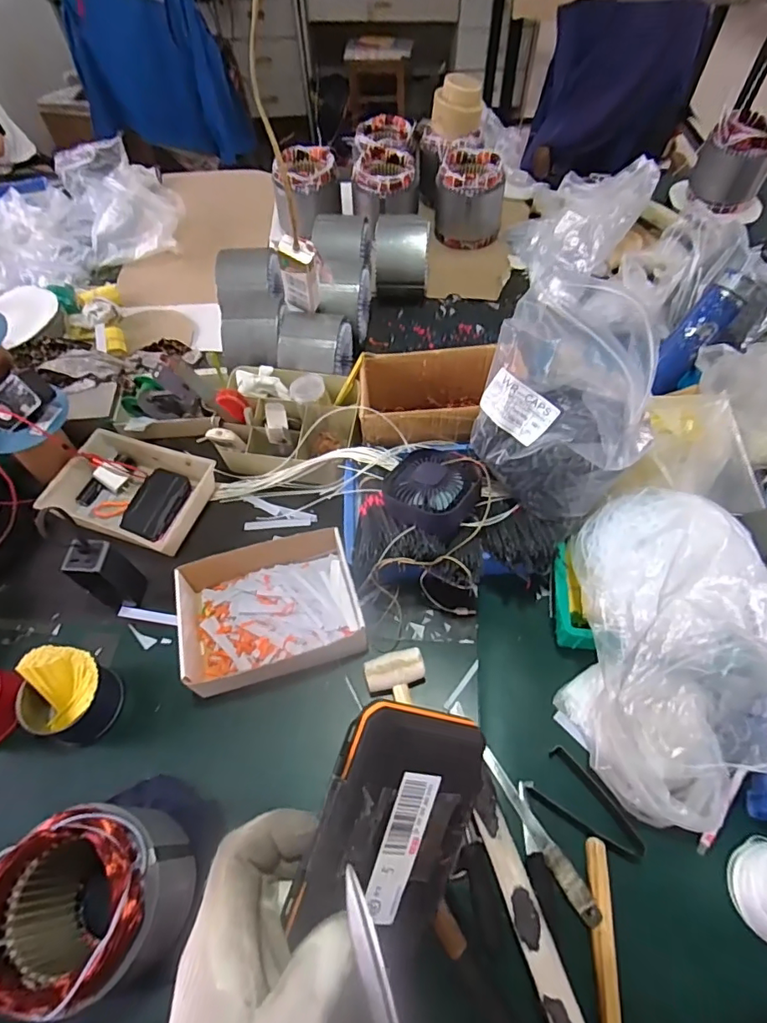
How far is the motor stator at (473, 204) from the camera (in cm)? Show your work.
Edges: (469, 147), (469, 249)
True span across the line of sight ≈ 24.3 cm
Apparent span = 249 - 147 = 102 px
Focal length ≈ 510 px
Depth = focal length × true span / apparent span = 510 × 24.3 / 102 = 121.5 cm
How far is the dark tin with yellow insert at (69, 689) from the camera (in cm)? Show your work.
Edges: (16, 695), (125, 695)
True span across the line of sight ≈ 14.1 cm
Apparent span = 125 - 16 = 109 px
Depth = focal length × true span / apparent span = 510 × 14.1 / 109 = 66.0 cm
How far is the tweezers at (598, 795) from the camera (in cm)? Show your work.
Edges: (528, 780), (634, 861)
True span across the line of sight ≈ 15.9 cm
Apparent span = √((634 - 528)² + (861 - 780)²) = 133 px
Depth = focal length × true span / apparent span = 510 × 15.9 / 133 = 61.0 cm
